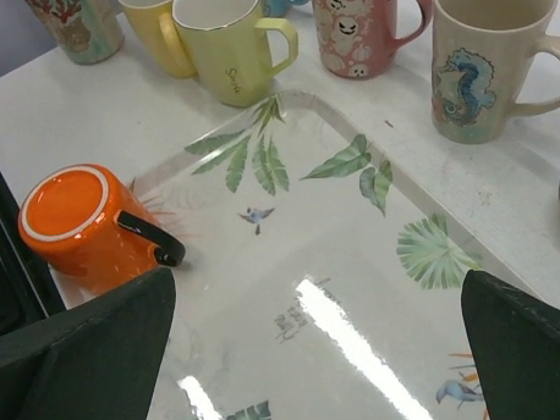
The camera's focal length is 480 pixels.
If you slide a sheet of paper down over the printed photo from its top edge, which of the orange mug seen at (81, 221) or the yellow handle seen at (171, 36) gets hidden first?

the yellow handle

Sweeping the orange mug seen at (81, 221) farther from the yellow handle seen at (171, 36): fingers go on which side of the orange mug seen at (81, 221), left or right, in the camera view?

right

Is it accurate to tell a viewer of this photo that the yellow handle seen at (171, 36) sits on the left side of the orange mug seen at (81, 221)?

no

